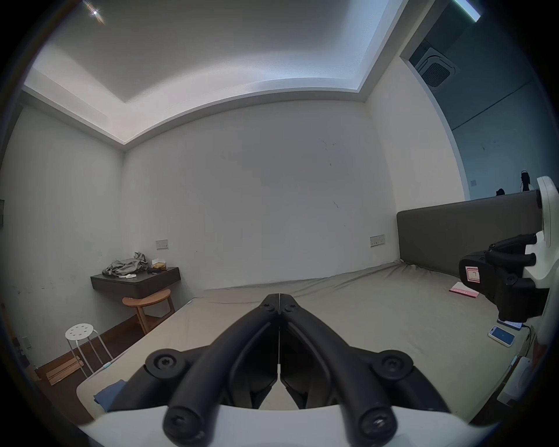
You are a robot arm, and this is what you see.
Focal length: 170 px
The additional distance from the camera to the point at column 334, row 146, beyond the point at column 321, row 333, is 1.41 meters.
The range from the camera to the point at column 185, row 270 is 1.47 meters.
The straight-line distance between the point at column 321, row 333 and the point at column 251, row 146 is 1.66 meters.
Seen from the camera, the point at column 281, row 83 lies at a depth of 1.40 meters.
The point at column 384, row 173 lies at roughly 1.46 meters from the camera.
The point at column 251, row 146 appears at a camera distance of 1.49 meters.
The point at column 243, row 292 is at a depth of 1.30 meters.
